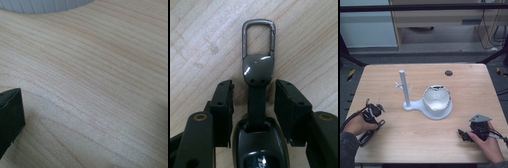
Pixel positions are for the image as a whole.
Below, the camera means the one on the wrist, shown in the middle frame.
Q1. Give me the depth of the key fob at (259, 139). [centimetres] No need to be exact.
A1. It's 9 centimetres away.

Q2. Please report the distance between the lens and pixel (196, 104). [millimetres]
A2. Its depth is about 114 millimetres.

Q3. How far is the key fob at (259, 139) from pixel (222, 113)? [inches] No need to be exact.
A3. Around 1 inch, point to point.

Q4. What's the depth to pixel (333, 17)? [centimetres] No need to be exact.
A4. I'd estimate 10 centimetres.

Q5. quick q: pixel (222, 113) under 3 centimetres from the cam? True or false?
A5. false

